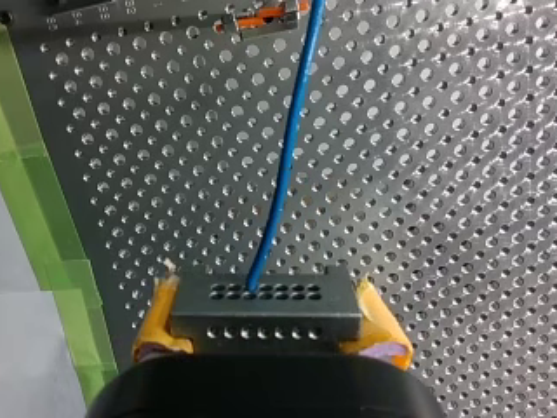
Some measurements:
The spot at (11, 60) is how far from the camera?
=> 15.3 inches
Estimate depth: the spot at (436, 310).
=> 17.9 inches
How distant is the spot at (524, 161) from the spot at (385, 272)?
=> 5.4 inches
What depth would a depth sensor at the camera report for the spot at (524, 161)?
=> 16.1 inches
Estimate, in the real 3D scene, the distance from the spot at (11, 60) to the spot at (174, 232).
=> 7.0 inches
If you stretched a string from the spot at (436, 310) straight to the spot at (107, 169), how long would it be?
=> 11.8 inches
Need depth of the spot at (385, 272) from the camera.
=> 17.4 inches
